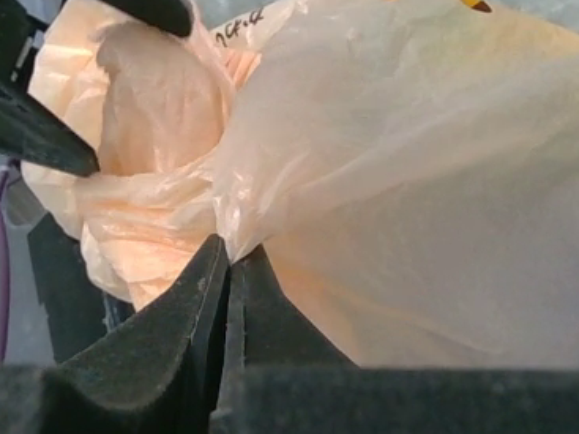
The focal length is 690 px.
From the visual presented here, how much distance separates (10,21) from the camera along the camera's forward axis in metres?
0.391

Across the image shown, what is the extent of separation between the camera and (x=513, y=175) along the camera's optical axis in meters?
0.189

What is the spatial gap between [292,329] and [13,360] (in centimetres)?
43.3

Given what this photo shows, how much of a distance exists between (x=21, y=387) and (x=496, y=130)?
0.170 m

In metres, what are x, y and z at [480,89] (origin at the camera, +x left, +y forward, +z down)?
(-0.053, 0.191, -0.036)

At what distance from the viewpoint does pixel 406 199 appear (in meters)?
0.163

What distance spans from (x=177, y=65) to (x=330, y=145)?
0.064m

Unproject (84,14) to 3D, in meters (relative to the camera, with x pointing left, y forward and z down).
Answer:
(0.063, 0.203, -0.062)

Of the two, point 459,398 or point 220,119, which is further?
point 220,119

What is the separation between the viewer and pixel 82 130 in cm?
18.2

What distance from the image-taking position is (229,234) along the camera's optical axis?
135mm

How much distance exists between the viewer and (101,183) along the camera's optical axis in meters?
0.175

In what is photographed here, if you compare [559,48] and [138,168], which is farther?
[559,48]

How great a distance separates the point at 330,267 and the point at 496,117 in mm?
69

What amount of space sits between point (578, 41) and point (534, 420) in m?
0.237

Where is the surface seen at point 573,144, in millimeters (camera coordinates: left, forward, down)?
(-85, 207, -22)

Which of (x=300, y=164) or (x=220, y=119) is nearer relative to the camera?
(x=300, y=164)

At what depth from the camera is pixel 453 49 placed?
8.17 inches

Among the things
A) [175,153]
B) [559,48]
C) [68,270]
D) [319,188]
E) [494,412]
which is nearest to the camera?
[494,412]

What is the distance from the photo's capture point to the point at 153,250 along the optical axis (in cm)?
16.2

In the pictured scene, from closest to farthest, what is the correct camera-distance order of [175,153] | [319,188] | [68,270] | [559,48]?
[319,188], [175,153], [559,48], [68,270]

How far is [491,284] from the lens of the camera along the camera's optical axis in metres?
0.185
